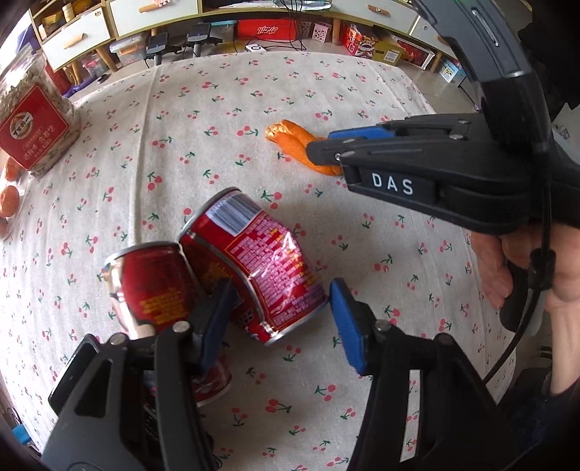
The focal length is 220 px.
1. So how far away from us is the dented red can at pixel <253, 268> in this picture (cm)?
10.5 cm
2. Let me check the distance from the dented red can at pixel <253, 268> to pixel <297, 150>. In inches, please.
3.9 in
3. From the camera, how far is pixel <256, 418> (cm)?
11.1 cm
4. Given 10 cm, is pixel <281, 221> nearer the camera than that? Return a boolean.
false
